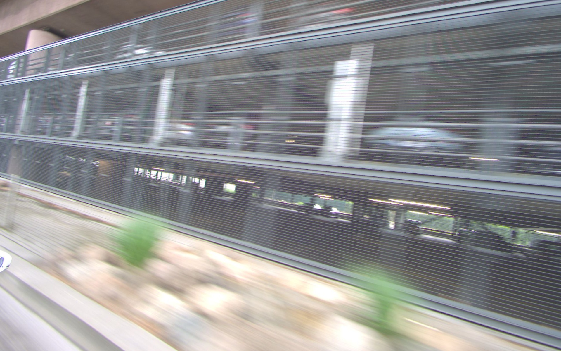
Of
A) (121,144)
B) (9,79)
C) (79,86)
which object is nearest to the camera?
(121,144)

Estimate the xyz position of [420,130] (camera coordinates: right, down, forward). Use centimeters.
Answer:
(263, -97, 549)

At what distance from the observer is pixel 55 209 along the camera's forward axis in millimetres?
7977

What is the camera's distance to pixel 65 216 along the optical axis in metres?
7.22

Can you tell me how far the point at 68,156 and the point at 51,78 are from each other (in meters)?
3.93

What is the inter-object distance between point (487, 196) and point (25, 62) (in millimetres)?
18852

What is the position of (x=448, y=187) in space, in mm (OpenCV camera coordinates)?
(2498, 58, 4316)

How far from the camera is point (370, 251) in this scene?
12185 millimetres

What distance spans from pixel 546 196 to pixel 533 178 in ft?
1.19

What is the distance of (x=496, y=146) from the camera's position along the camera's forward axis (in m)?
4.22

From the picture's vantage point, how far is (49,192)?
35.8 ft

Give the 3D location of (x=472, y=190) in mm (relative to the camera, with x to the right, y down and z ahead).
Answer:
(2767, 94, 4175)

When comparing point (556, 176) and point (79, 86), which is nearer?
point (556, 176)

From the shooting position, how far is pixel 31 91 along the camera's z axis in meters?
12.8

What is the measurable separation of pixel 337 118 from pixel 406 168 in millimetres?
1529

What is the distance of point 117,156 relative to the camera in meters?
8.98

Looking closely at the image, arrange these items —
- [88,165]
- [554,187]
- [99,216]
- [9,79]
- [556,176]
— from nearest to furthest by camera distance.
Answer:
[554,187] < [556,176] < [99,216] < [88,165] < [9,79]

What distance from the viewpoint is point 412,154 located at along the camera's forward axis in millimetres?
4849

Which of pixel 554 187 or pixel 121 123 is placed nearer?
pixel 554 187

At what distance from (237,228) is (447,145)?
993 cm

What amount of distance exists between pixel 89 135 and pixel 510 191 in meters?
11.5

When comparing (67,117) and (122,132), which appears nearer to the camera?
(122,132)

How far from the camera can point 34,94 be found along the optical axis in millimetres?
12619
